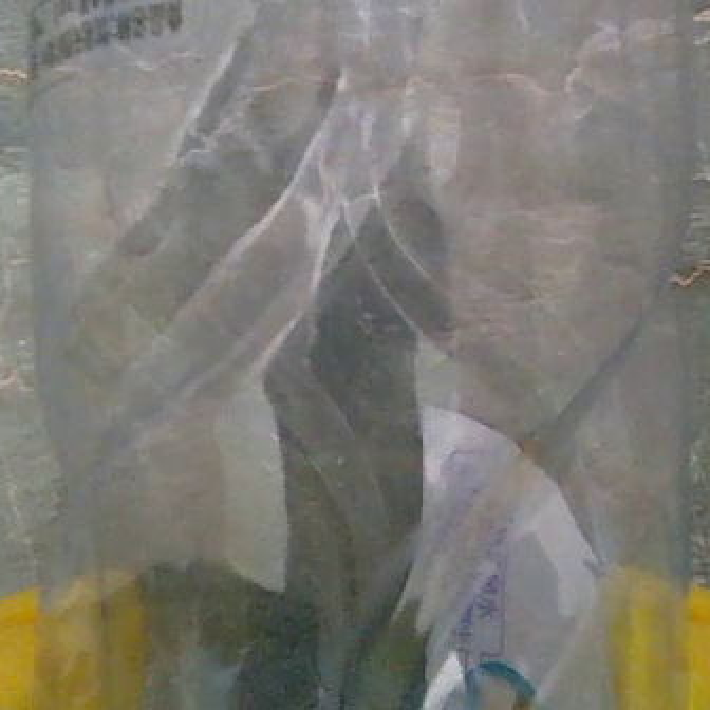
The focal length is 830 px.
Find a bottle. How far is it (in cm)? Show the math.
Pixel: (362, 113)
Endpoints: (36, 304), (670, 304)
Size in the image = 670 − 36 = 634 px
True size ≈ 7.9 cm
Distance from the camera = focal length × true size ÷ size in the image = 830 × 7.9 ÷ 634 = 10.3 cm
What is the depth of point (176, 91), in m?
0.103
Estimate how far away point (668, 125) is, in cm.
10.3
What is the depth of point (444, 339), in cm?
10.2
